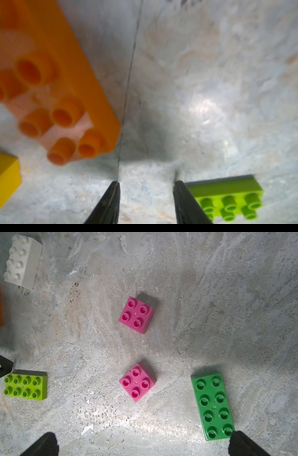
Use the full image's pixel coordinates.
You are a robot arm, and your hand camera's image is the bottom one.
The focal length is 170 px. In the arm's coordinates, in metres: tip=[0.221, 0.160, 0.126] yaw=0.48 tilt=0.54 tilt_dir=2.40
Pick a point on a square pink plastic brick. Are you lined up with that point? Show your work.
Square pink plastic brick: at (137, 381)
Going straight down, the gripper lands at: (161, 390)
Gap right in the image ≈ -0.027 m
Gap up in the image ≈ 0.012 m
Image right, in the arm's axes = (cos(yaw), sin(yaw)) = (cos(0.48), sin(0.48)) = (0.887, 0.462)
Image up, in the arm's axes = (-sin(yaw), cos(yaw)) = (-0.462, 0.887)
Move = gap right * image right + gap up * image up = -0.027 * (0.887, 0.462) + 0.012 * (-0.462, 0.887) = (-0.029, -0.002) m
Target = tip + move = (0.221, 0.160) + (-0.029, -0.002) = (0.192, 0.158) m
Distance to move = sqrt((-0.029)^2 + (-0.002)^2) = 0.029 m
Lined up (within 0.02 m)? 0.029 >= 0.02, so no
